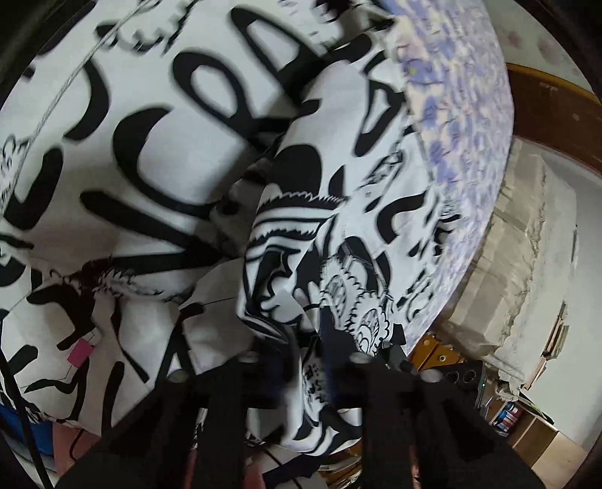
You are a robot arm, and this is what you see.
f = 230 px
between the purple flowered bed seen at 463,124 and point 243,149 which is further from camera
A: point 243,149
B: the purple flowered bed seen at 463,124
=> B
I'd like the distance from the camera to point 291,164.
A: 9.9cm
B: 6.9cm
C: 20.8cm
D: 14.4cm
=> A
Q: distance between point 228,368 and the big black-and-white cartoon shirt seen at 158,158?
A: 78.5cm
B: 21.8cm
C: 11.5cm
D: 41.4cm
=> C
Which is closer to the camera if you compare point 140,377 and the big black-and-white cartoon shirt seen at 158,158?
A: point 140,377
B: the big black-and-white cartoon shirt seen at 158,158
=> B
